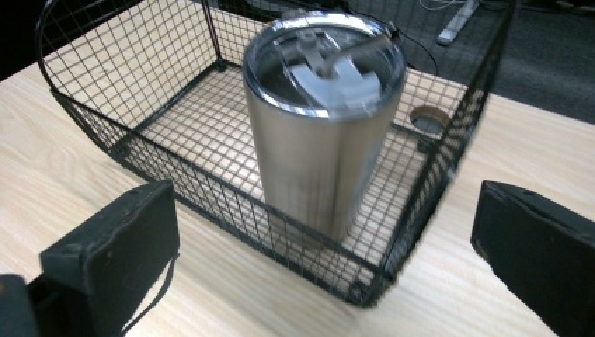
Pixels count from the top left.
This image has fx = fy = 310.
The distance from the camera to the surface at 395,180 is 321 millimeters.
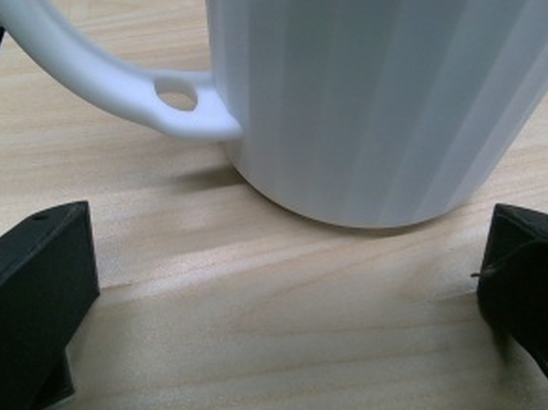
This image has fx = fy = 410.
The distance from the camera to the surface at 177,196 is 126 millimeters.
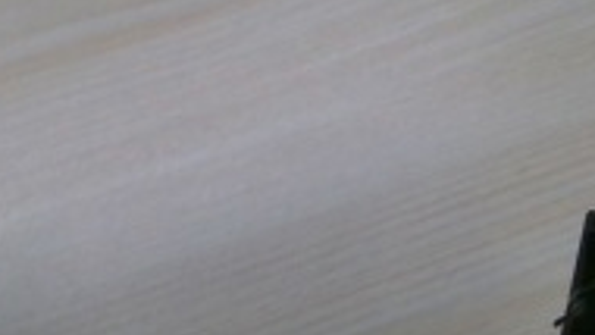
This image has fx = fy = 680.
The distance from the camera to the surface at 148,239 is 135 millimeters.
